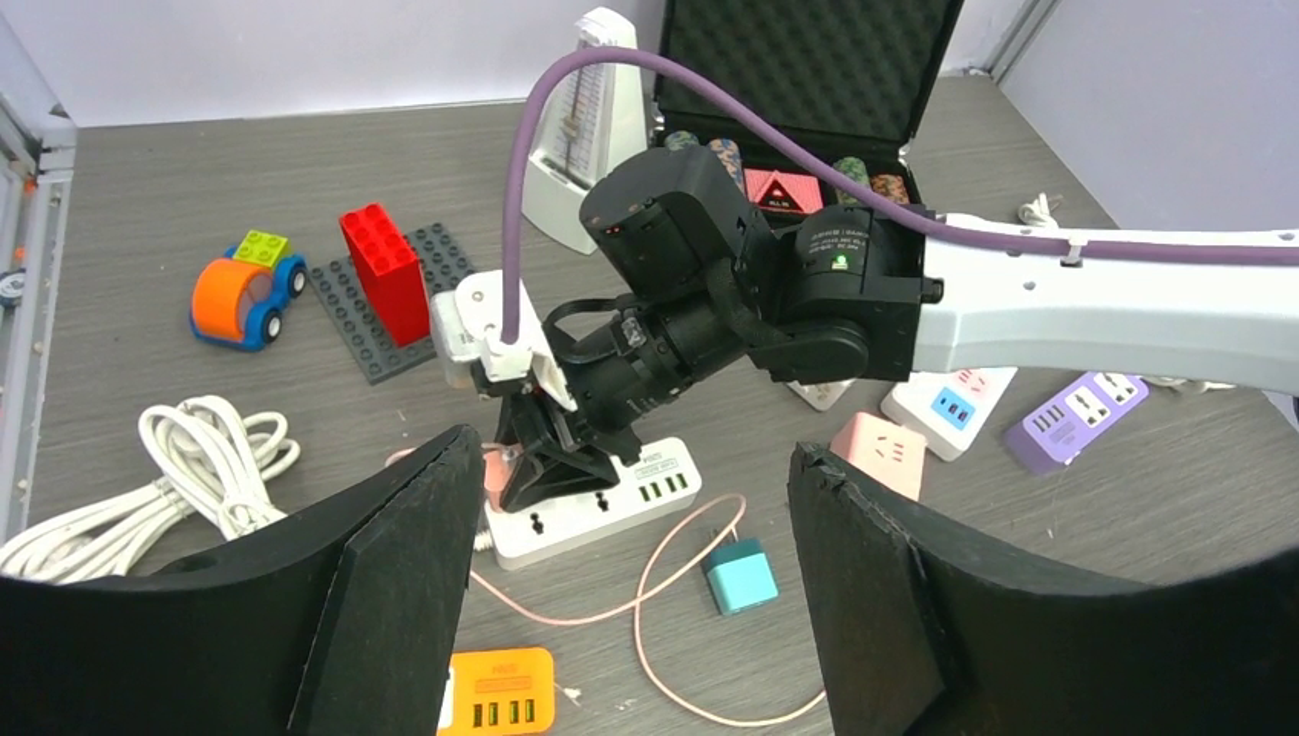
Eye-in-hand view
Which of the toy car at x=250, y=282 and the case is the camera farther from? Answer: That would be the case.
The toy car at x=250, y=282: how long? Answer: It comes to about 9.8 centimetres.
